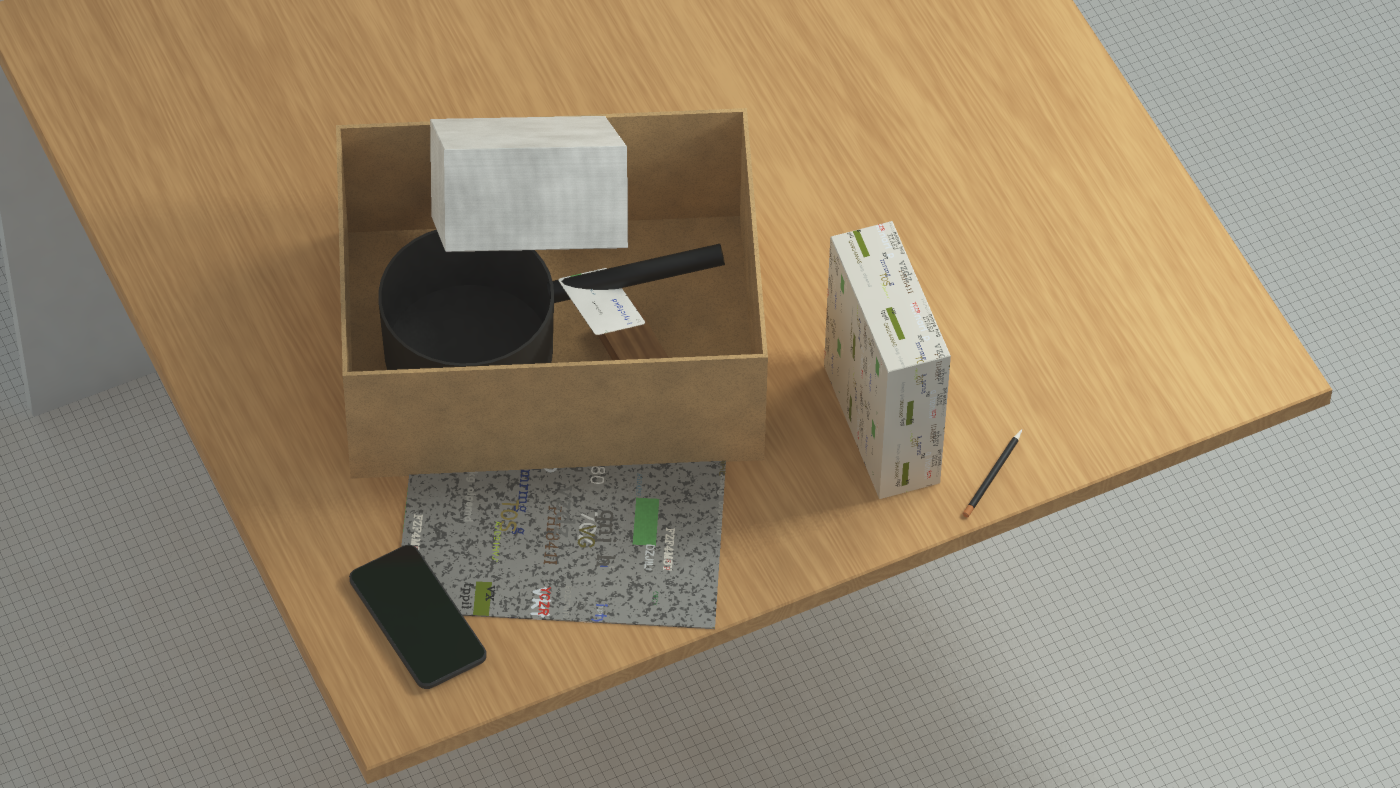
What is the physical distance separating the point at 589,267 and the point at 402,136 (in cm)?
24.0

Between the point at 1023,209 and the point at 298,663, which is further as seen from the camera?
the point at 298,663

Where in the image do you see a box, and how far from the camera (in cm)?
[886, 359], 491.3 cm

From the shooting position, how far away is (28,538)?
5.908m

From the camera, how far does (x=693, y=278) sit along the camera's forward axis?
17.142 feet

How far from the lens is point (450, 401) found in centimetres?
499.1

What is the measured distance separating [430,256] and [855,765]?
906 millimetres

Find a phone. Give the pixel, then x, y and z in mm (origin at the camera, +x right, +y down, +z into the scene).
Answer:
(417,616), at (-267, 210, 4981)

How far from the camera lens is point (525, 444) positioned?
5.056 meters

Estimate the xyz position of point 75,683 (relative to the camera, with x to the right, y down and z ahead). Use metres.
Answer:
(-0.687, 0.318, 5.797)

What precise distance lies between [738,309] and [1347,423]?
3.546 feet

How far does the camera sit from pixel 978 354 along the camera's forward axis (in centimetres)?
517.8

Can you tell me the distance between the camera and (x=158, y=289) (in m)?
5.214

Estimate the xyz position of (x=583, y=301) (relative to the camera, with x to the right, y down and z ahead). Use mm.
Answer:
(-112, -89, 5084)

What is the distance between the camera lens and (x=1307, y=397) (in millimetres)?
5153

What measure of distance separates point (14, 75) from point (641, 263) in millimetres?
725

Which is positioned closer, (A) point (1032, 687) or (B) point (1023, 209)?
(B) point (1023, 209)

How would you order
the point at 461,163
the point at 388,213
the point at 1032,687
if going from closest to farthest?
the point at 461,163, the point at 388,213, the point at 1032,687

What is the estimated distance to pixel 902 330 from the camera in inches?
194.21
